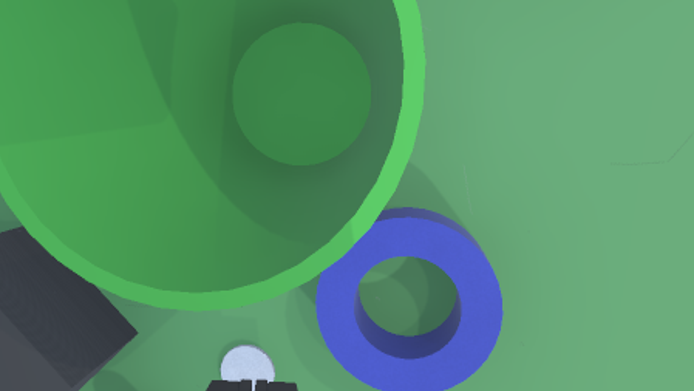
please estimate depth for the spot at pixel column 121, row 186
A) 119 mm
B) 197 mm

A)

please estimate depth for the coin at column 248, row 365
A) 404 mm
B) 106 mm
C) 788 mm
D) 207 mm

D)

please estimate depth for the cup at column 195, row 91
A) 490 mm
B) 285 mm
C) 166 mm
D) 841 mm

C)

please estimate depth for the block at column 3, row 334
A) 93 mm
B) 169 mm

B)

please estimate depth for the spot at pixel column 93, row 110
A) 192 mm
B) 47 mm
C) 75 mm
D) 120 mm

D)

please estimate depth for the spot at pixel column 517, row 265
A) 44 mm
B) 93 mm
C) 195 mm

C)

